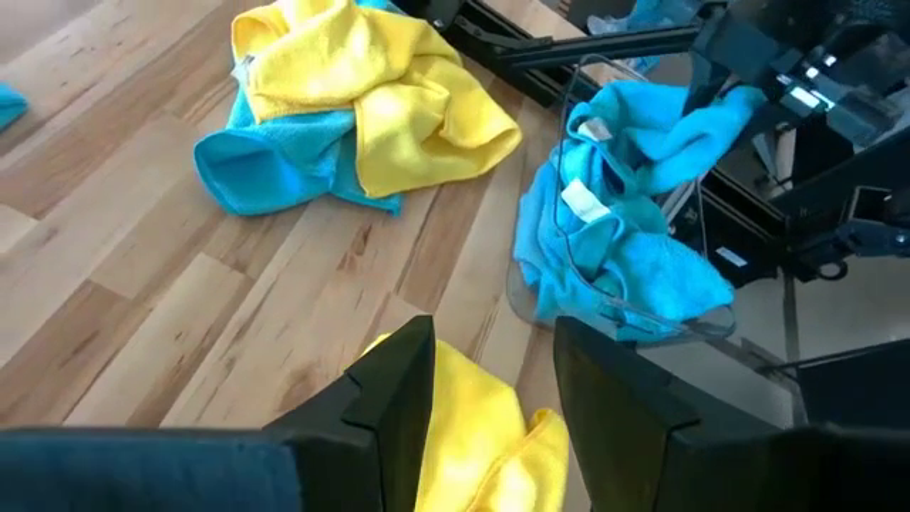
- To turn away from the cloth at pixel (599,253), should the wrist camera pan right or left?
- Left.
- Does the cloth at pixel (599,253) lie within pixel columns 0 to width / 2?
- No.
